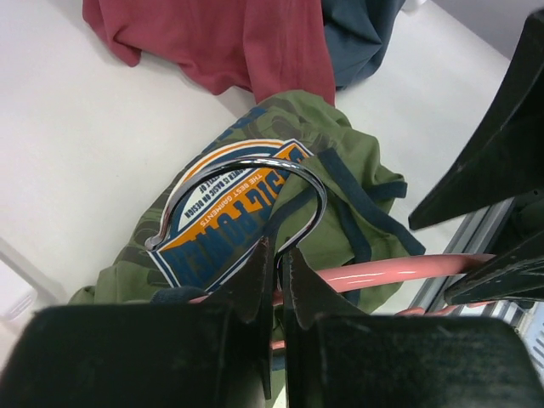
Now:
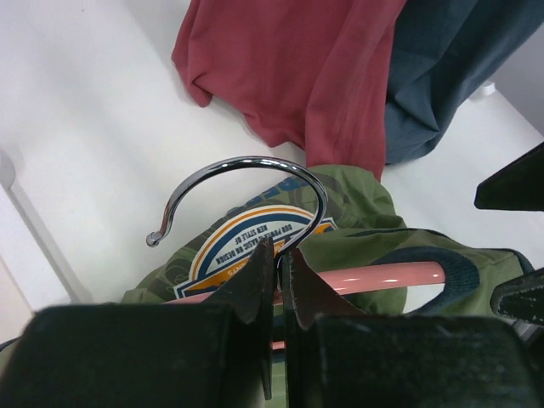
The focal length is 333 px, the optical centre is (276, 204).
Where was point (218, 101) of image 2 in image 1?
[148, 57]
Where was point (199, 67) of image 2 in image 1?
[116, 20]
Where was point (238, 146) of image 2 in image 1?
[182, 101]
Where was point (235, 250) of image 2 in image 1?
[202, 199]
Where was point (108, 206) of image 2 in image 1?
[54, 189]
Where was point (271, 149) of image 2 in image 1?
[217, 97]
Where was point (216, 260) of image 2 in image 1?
[185, 214]
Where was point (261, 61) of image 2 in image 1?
[183, 0]
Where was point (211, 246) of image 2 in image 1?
[176, 201]
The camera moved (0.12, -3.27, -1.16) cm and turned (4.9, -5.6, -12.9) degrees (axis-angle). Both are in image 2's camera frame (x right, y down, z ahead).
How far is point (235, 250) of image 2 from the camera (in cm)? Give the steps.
In image 1: (202, 199)
Lens distortion: small
With the camera's turn undone = (202, 199) rotated by (-4.9, 5.6, 12.9) degrees = (235, 215)
Shift in y = 215 − 250 = -35 px
Pixels from centre = 215 − 204 = 11 px
Depth = (focal length × move down − pixels from centre × move ahead) / shift = (333 × (-3.27) − 11 × (-1.16)) / (-35) = (-1088.91 − (-12.76)) / (-35) = -1076.15 / (-35) = 30.7 cm
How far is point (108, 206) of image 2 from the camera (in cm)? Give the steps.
In image 1: (54, 189)
Lens distortion: small
With the camera's turn undone = (54, 189) rotated by (-4.9, 5.6, 12.9) degrees = (104, 175)
Shift in y = 175 − 206 = -31 px
Pixels from centre = 175 − 204 = -29 px
Depth = (focal length × move down − pixels from centre × move ahead) / shift = (333 × (-3.27) − (-29) × (-1.16)) / (-31) = (-1088.91 − 33.64) / (-31) = -1122.55 / (-31) = 36.2 cm
